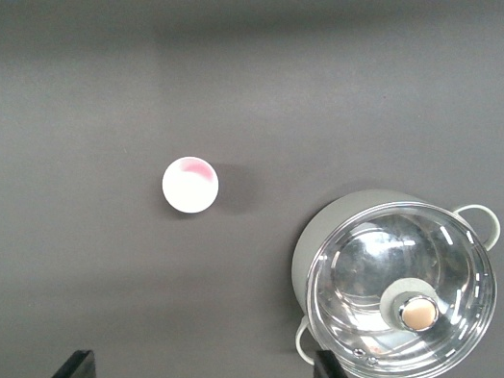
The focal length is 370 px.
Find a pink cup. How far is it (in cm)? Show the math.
Location: (191, 186)
Edge pixels: (190, 157), (190, 213)
Size in the image = 213 − 157 = 56 px
Physical size ≈ 8.4 cm
Depth = focal length × physical size / size in the image = 370 × 8.4 / 56 = 55.5 cm
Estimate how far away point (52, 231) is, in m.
0.617
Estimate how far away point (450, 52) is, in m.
0.540
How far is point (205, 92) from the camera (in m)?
0.564
